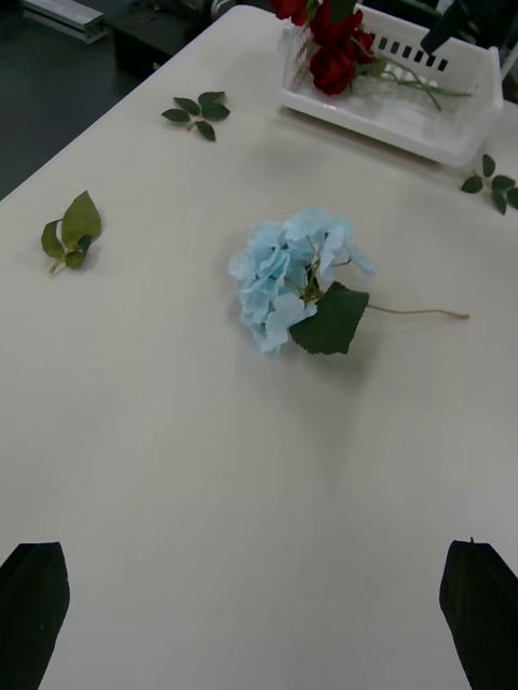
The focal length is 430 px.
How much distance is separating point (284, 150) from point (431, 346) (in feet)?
1.31

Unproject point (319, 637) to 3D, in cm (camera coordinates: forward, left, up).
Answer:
(32.5, -4.9, -22.8)

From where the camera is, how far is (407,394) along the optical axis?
0.47m

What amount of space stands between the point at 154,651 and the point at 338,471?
208 millimetres

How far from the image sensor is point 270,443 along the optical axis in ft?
1.33

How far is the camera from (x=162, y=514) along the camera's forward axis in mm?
353

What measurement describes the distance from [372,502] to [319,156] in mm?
545

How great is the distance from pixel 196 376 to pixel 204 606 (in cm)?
20.1

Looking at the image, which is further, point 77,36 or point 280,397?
point 77,36

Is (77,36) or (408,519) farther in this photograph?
(77,36)

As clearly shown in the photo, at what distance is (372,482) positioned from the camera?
402 mm

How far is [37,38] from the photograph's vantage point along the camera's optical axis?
2159 millimetres

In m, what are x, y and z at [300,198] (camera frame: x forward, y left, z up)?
(0.620, -0.064, 0.215)

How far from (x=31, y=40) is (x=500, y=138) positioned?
2377 mm

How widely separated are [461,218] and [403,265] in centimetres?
17.8

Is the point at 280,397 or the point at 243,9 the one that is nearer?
the point at 280,397

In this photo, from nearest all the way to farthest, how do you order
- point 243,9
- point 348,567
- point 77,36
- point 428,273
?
point 348,567
point 428,273
point 243,9
point 77,36

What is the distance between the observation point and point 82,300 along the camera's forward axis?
0.46m

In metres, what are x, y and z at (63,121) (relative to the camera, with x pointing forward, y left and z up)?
(1.799, 0.830, 0.965)

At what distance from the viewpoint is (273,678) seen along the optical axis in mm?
306

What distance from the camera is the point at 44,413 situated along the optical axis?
1.249 ft

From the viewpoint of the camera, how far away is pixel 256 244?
0.45 meters

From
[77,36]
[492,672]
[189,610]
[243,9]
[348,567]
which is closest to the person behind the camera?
[492,672]
